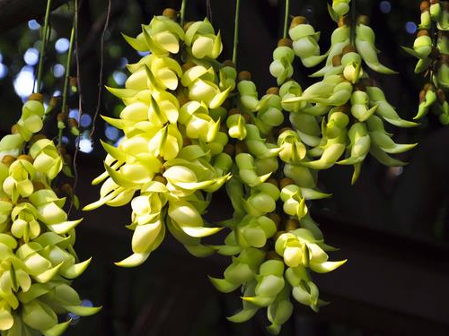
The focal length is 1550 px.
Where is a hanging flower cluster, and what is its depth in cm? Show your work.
Pixel: (171, 135)
Opposite edges: (144, 261), (174, 12)
Span in pixels = √((174 − 144)² + (261 − 12)²) = 251 px
Real span ≈ 25.8 cm
Distance = focal length × real span ÷ span in pixels = 1550 × 25.8 ÷ 251 = 159.3 cm
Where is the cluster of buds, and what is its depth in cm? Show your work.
Pixel: (271, 216)
Opposite edges: (248, 76), (277, 332)
Span in pixels = √((277 − 248)² + (332 − 76)²) = 258 px
Real span ≈ 27.2 cm
Distance = focal length × real span ÷ span in pixels = 1550 × 27.2 ÷ 258 = 163.4 cm
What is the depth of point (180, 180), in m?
1.540
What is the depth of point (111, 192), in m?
1.658
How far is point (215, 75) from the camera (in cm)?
166.2
